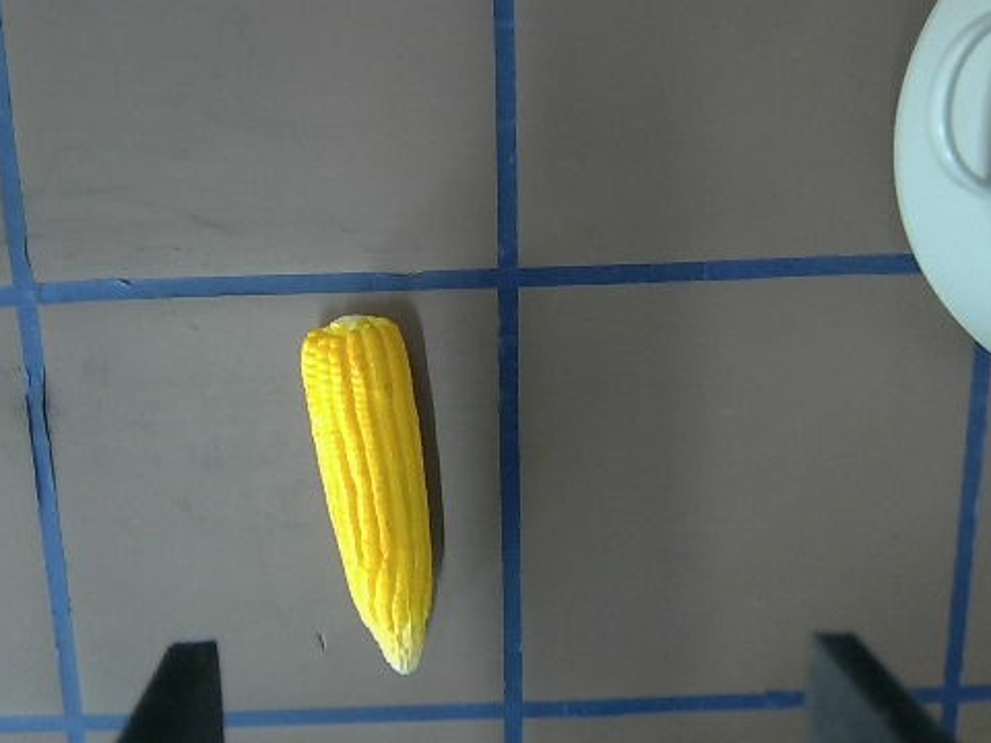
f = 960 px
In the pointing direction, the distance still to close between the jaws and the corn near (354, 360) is 27.6 centimetres.
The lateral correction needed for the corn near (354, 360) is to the left.
